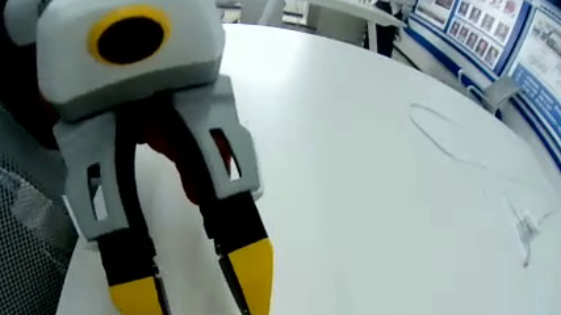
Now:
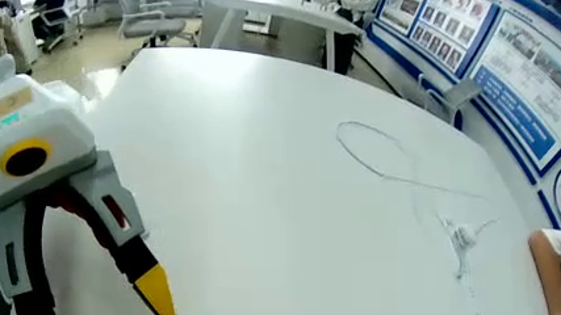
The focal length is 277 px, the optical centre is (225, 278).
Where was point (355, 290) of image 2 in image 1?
[451, 267]
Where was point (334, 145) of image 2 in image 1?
[410, 125]
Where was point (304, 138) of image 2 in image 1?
[382, 115]
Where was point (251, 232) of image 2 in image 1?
[354, 200]
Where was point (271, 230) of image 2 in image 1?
[372, 199]
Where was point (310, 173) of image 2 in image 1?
[396, 149]
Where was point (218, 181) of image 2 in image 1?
[312, 146]
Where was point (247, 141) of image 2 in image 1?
[331, 112]
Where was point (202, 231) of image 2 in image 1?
[305, 194]
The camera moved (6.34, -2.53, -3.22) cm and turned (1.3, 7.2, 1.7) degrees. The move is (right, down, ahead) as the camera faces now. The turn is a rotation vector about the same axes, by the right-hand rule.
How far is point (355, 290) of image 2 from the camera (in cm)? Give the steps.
Match in image 1: (451, 267)
Lens distortion: too large to triangulate
Depth by eye ~ 27.2 cm
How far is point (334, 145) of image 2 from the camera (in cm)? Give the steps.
Match in image 1: (410, 125)
Lens distortion: too large to triangulate
Depth by eye ~ 37.4 cm
